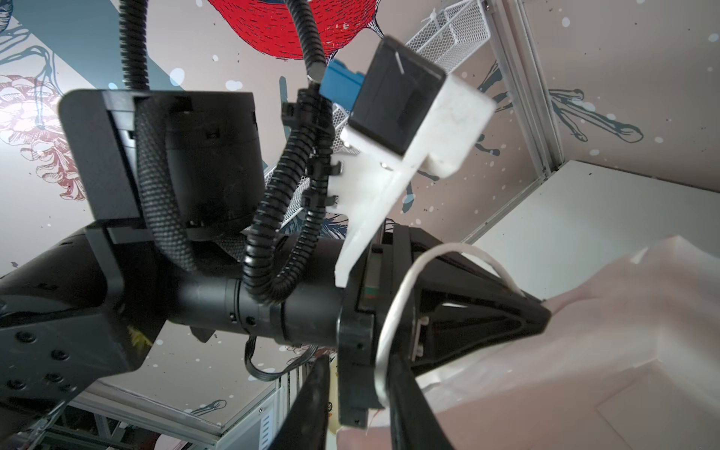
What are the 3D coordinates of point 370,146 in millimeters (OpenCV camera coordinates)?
(4, -27, 96)

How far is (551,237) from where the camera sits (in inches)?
17.24

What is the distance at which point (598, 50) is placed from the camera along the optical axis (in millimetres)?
365

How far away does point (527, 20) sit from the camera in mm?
419

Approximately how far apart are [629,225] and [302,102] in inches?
20.08

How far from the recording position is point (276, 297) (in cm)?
10.3

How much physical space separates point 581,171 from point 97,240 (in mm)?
659

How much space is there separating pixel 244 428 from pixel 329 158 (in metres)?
0.747

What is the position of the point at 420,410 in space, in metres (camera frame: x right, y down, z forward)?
(0.016, 0.047, 0.067)

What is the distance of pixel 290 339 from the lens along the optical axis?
130mm

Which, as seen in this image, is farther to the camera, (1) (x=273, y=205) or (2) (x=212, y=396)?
(2) (x=212, y=396)

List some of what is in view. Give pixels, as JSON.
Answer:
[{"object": "cord handle", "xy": [393, 311]}]

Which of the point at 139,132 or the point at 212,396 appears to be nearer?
the point at 139,132

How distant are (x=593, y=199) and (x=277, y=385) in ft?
2.498

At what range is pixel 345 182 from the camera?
0.383 ft

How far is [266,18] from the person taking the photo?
1.221ft

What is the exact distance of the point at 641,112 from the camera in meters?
0.369

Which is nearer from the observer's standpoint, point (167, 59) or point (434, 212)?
point (167, 59)
